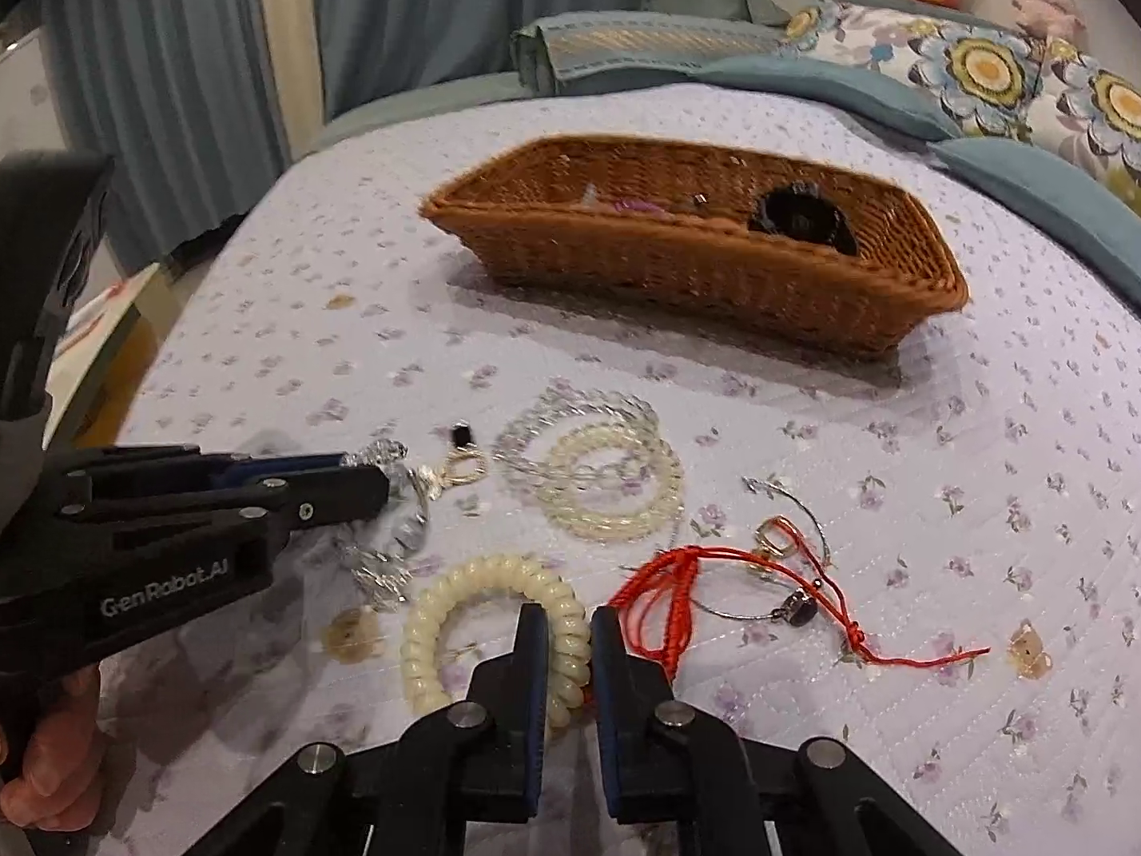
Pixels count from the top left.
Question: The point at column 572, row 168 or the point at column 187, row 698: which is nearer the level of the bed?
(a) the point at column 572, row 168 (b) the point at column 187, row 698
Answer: (b) the point at column 187, row 698

